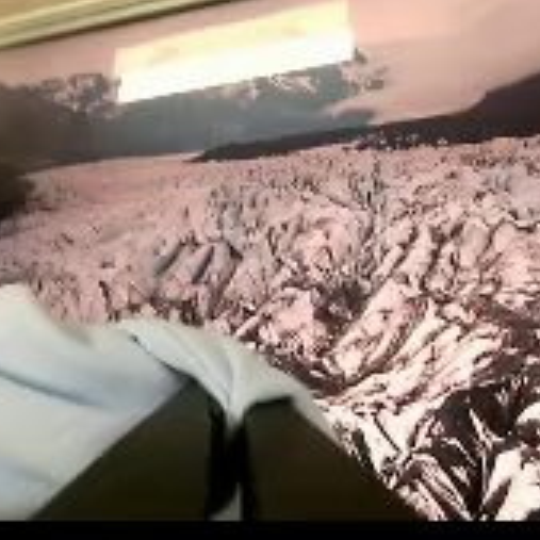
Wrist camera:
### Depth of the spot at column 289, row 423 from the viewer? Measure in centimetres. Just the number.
13.4

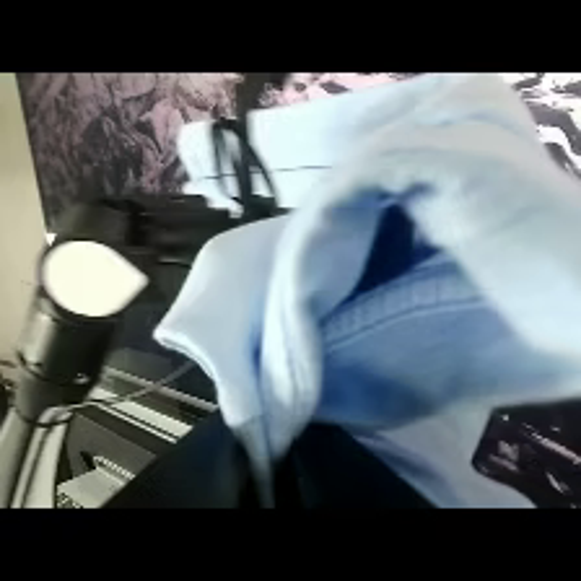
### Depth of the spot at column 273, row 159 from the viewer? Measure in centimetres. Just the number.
54.7

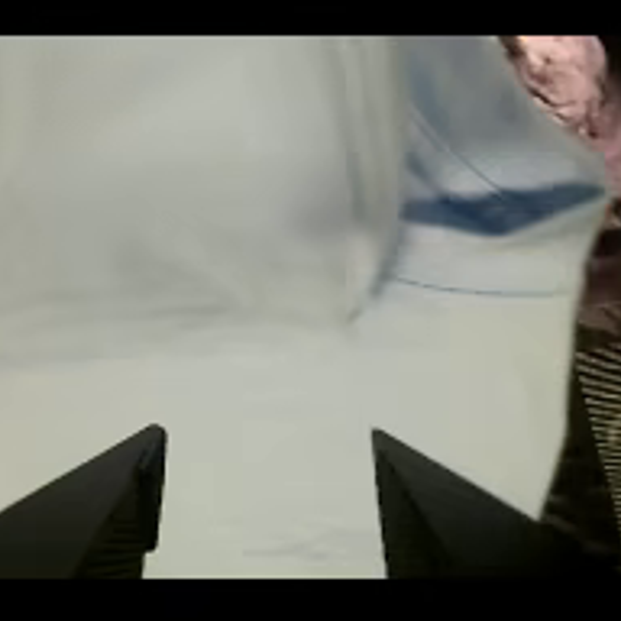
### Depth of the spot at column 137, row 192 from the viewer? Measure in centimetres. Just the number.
24.1

